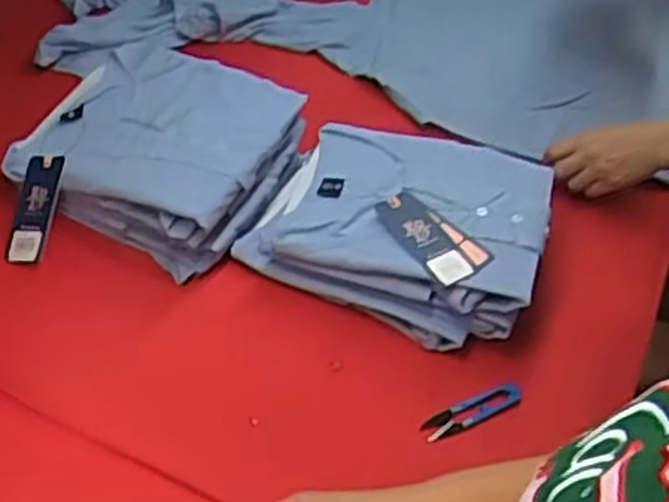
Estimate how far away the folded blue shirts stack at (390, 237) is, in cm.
95.8
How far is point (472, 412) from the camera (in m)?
0.823
